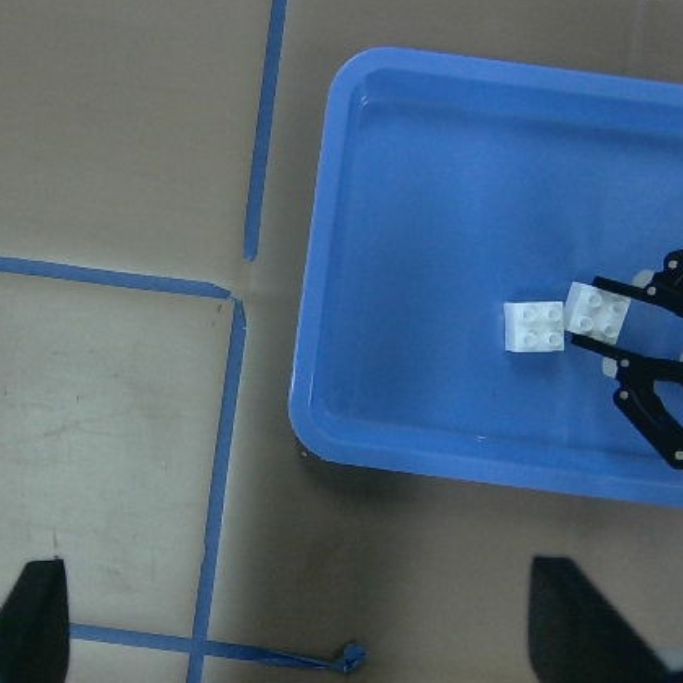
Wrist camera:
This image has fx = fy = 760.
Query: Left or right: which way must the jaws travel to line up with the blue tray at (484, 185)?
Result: Right
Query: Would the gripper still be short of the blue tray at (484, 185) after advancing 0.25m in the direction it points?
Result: Yep
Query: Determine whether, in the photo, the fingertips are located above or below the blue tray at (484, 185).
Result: Below
